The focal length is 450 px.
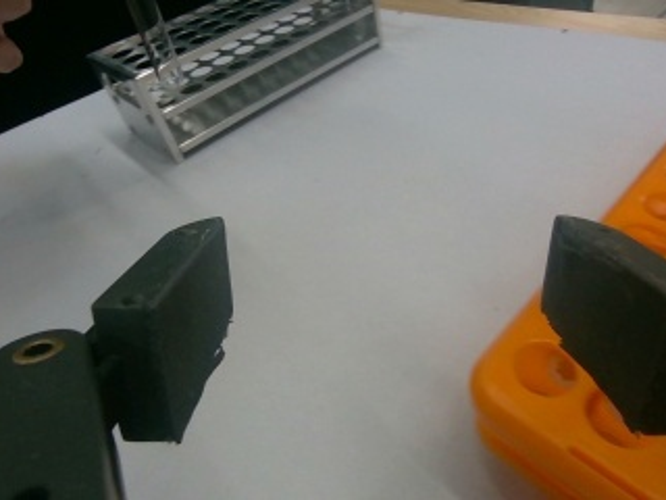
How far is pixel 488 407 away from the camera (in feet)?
0.43

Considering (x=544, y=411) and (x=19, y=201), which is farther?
(x=19, y=201)

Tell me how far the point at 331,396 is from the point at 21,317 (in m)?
0.20

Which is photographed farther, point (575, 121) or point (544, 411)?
point (575, 121)

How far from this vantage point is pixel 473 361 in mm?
192

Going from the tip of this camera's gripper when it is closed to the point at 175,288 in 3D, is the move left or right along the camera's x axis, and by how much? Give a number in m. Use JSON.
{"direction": "left", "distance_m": 0.040}

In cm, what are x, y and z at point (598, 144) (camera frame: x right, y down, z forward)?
(16.8, -6.7, 27.7)

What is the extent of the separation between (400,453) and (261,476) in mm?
55

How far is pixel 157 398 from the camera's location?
0.236 feet

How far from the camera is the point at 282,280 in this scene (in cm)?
25.3

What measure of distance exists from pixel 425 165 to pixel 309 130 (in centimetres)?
11.3

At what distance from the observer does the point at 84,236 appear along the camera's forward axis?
326 mm

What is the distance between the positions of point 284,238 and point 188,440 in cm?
12.5

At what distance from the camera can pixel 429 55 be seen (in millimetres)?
424

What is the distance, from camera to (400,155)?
31.5 cm

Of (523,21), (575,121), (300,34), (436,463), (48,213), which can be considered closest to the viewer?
(436,463)

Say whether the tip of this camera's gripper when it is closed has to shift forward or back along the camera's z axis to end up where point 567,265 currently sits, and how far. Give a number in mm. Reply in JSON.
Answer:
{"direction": "back", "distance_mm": 24}

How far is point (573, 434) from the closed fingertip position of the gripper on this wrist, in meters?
0.07

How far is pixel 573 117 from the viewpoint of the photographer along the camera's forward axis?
11.94 inches

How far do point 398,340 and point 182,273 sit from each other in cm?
14.6

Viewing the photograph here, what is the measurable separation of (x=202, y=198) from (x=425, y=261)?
0.568 ft

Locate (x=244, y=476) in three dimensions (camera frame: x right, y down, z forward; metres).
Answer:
(-0.035, 0.089, 0.180)

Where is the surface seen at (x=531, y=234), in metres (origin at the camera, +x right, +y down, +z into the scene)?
(0.106, -0.008, 0.236)

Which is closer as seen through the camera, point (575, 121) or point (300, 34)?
point (575, 121)

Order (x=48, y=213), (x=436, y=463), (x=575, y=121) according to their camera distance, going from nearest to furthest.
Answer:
(x=436, y=463) → (x=575, y=121) → (x=48, y=213)

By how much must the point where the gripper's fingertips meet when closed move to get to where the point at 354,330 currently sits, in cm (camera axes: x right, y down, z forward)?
(-0.4, 3.2, 10.7)

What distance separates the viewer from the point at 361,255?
0.832 ft
